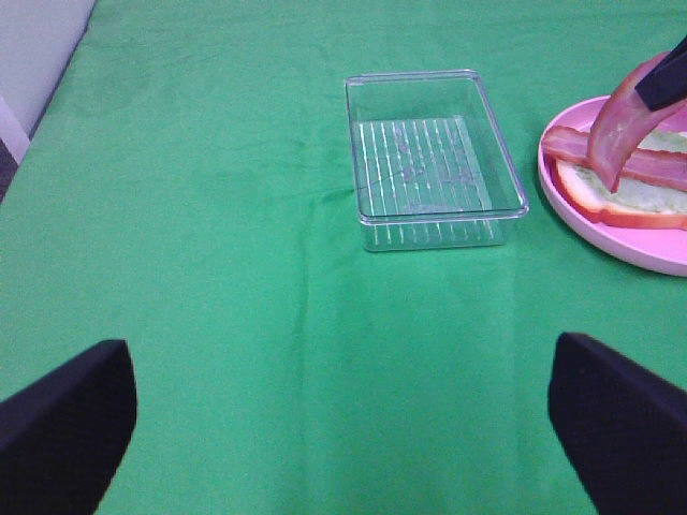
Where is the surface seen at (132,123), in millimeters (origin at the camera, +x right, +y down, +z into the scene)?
(-219, -116, 560)

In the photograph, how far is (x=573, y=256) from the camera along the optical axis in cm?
44.2

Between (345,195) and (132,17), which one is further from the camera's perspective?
(132,17)

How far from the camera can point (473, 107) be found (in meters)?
0.527

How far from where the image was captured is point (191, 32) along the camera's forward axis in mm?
674

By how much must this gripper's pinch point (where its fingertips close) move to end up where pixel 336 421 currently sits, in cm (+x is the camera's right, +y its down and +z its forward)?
(-0.3, 9.4, 23.7)

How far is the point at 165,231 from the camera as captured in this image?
1.528 feet

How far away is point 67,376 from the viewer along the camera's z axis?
9.7cm

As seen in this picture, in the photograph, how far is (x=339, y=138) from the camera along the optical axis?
541 mm

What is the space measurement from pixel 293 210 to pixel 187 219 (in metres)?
0.095

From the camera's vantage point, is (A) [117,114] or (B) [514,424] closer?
(B) [514,424]

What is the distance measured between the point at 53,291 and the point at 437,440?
31.6cm

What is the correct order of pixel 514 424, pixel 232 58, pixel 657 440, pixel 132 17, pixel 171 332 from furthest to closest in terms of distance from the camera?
pixel 132 17 → pixel 232 58 → pixel 171 332 → pixel 514 424 → pixel 657 440

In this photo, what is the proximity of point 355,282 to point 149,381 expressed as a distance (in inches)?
6.64

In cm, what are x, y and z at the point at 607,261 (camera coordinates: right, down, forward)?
(21.8, 2.2, 43.8)

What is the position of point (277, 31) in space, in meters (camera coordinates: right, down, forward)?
(-0.081, -0.257, 0.675)

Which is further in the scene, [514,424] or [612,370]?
[514,424]

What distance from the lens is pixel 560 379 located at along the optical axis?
11.7cm

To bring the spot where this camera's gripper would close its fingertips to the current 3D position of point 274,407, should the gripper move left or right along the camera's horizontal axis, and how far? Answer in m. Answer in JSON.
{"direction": "left", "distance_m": 0.046}

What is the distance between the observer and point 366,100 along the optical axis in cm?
54.4

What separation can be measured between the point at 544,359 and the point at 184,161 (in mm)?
369

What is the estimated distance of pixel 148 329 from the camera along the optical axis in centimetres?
40.3

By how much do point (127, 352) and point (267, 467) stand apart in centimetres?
25.3

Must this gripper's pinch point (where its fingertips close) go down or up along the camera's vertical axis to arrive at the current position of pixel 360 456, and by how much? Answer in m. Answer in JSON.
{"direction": "down", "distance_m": 0.112}

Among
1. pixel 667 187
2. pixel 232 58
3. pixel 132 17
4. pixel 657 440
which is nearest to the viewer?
pixel 657 440

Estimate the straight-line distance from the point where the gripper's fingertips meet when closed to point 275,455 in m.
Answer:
0.253

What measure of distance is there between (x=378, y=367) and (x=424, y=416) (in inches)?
1.81
